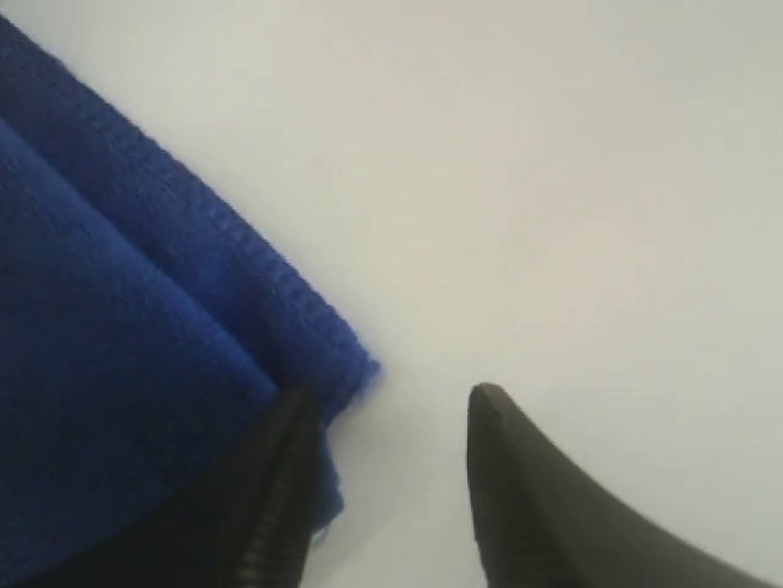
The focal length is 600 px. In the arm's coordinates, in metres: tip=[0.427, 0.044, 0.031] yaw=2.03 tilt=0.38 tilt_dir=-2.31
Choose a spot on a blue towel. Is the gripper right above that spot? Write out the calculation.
Blue towel: pixel (155, 324)
Where the gripper would land: (403, 396)
Offset right in the picture ~ -0.056 m
Offset up in the picture ~ 0.018 m
Picture right, in the arm's axes = (cos(yaw), sin(yaw)) = (cos(2.03), sin(2.03)) = (-0.443, 0.896)
Picture up, in the arm's axes = (-sin(yaw), cos(yaw)) = (-0.896, -0.443)
Move = offset right * picture right + offset up * picture up = -0.056 * (-0.443, 0.896) + 0.018 * (-0.896, -0.443) = (0.009, -0.058) m
Target = tip + move = (0.427, 0.044) + (0.009, -0.058) = (0.436, -0.014) m
Length of the move = sqrt(0.009**2 + (-0.058)**2) = 0.059 m
Lined up (within 0.02 m)? 0.059 >= 0.02, so no
